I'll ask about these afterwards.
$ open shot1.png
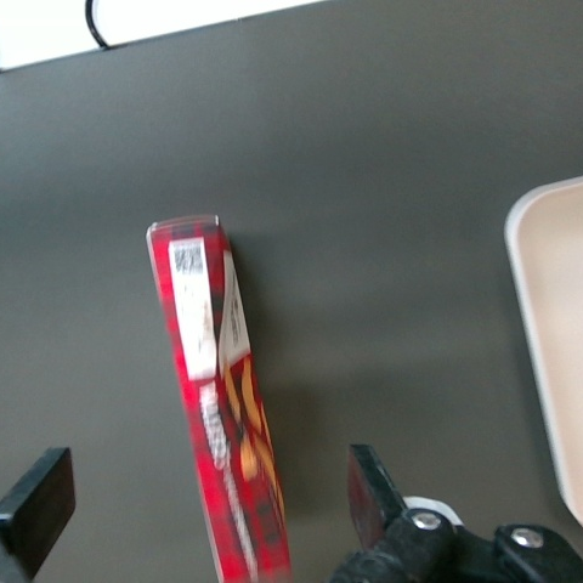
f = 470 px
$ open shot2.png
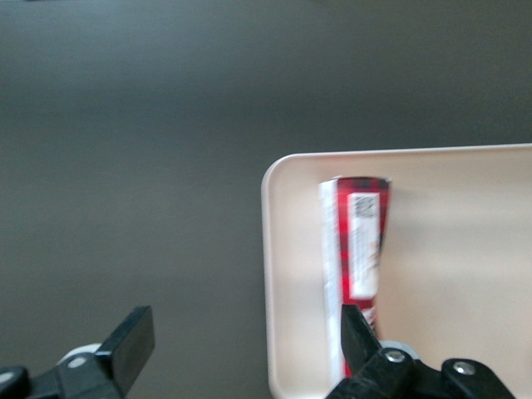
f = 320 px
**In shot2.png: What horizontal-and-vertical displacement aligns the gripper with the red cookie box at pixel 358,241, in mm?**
77mm to the right and 14mm up.

